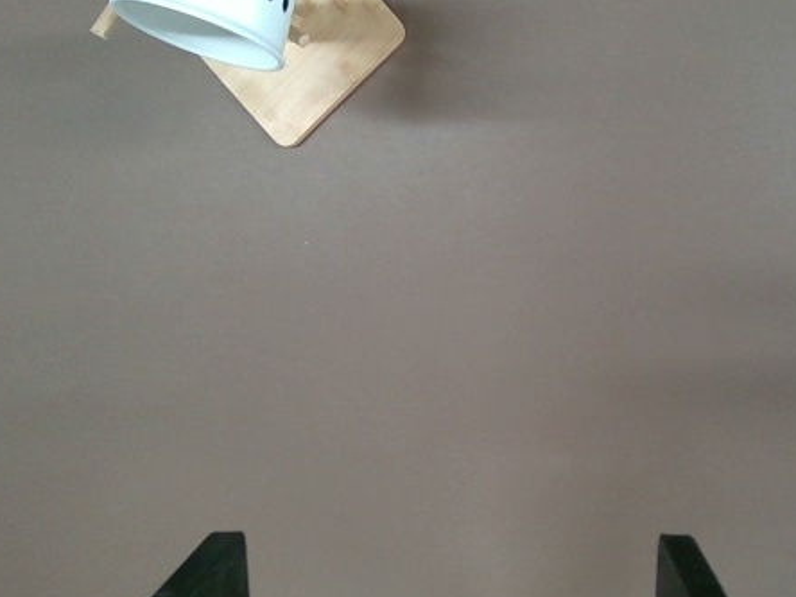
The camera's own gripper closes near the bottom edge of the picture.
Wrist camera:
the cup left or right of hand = Left
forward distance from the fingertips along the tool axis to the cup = 20.2 centimeters
